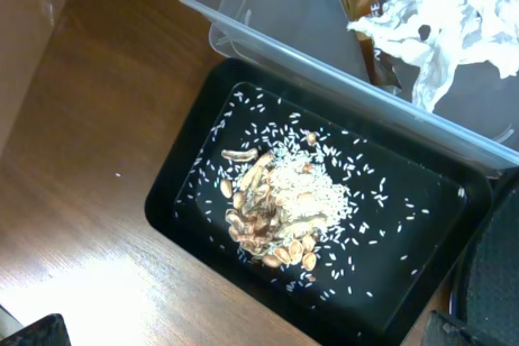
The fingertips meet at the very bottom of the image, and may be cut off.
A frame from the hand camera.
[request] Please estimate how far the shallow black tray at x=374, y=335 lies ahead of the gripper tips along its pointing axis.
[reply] ~7.0 inches
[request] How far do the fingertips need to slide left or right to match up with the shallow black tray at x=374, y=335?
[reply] Right 4.6 inches
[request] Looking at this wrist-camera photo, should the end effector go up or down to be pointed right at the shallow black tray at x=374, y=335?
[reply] Down
